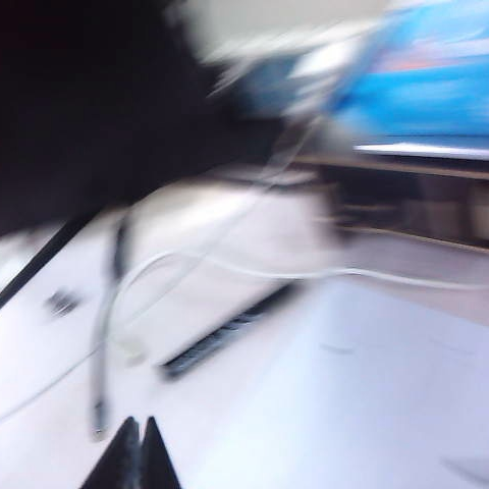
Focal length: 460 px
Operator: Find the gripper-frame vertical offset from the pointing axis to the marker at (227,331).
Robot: Down by 7.6 inches.
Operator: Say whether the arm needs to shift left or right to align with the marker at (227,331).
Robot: Right.
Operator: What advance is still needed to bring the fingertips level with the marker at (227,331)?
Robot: 9.4 inches.
